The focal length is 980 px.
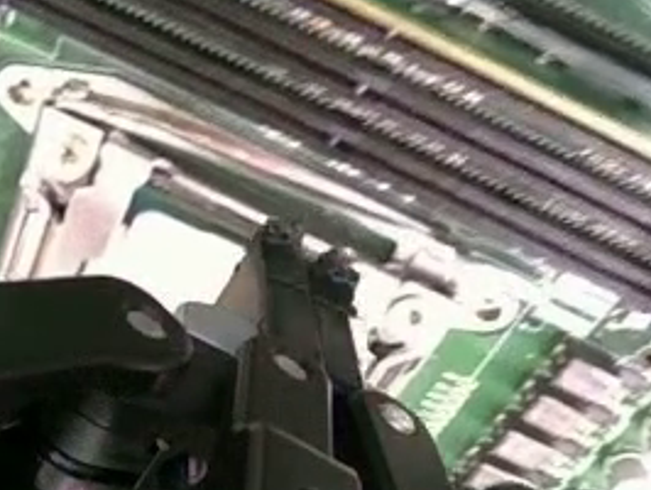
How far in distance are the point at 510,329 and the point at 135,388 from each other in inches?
3.87

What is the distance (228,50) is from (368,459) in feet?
0.260

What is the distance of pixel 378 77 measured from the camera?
0.528 feet

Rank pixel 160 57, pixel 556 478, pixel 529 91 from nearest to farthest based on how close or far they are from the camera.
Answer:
1. pixel 529 91
2. pixel 160 57
3. pixel 556 478

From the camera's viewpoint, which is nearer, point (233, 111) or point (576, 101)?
point (576, 101)

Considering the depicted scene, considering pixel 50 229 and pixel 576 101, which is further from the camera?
pixel 50 229

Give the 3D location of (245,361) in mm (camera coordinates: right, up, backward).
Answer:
(-10, -14, -119)

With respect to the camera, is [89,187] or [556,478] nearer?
[89,187]

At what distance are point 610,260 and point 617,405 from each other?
36 millimetres

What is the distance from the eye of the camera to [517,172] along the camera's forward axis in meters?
0.168

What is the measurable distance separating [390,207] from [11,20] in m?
0.073

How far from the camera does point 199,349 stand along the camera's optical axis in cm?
12.1

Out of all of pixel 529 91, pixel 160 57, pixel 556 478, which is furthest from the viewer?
pixel 556 478

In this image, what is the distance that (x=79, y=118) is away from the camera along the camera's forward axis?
0.170 m

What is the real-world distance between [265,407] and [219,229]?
73mm

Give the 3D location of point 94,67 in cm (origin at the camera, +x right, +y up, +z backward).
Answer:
(-4.0, 3.1, -17.0)

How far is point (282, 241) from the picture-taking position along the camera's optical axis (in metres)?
0.161

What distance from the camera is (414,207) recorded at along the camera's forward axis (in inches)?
6.92

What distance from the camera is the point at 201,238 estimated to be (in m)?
0.176

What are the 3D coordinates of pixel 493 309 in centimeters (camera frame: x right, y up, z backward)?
(3.1, -1.2, -18.5)

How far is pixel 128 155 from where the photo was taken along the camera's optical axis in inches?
6.73

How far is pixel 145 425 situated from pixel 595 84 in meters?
0.077

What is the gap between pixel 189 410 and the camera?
0.111 m
